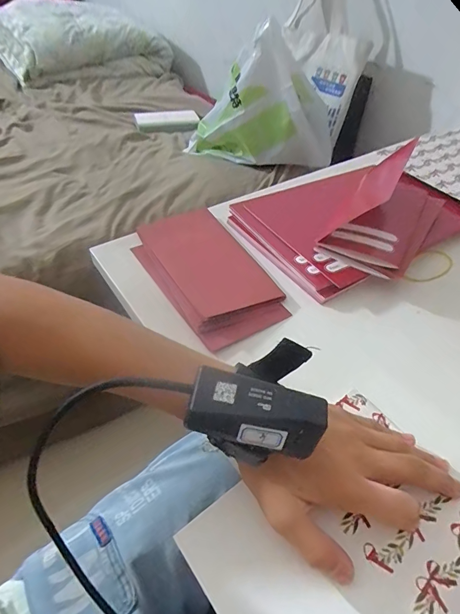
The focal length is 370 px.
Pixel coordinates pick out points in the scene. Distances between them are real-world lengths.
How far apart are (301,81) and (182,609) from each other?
814 mm

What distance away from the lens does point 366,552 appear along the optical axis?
22.1 cm

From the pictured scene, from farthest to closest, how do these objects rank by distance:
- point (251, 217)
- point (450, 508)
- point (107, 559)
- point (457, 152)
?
point (457, 152) → point (251, 217) → point (107, 559) → point (450, 508)

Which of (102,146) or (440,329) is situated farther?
(102,146)

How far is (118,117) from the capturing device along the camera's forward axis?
0.988 m

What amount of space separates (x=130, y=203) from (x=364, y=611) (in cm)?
66.7

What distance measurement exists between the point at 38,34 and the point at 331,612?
144.6cm

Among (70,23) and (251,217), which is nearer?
(251,217)

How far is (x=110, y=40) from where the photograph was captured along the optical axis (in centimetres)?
119.0

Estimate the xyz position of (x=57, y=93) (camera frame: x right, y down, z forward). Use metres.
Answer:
(-0.525, -0.651, 1.118)

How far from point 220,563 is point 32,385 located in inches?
6.60

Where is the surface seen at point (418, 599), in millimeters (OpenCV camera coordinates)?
(106, 165, 207)

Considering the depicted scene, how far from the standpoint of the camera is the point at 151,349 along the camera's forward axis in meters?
0.262

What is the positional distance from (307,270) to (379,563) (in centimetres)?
25.4

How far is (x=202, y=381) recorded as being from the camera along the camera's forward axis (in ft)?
0.639

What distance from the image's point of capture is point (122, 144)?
2.930 ft

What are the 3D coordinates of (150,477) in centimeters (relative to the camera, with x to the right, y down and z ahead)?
(-7.7, 16.6, 35.6)

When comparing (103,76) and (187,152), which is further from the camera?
(103,76)

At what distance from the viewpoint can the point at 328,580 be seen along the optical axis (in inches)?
8.07

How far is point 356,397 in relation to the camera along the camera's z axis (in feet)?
0.950

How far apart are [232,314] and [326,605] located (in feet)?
0.715

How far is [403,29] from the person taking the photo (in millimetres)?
769

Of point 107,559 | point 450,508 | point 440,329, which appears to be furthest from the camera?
point 440,329
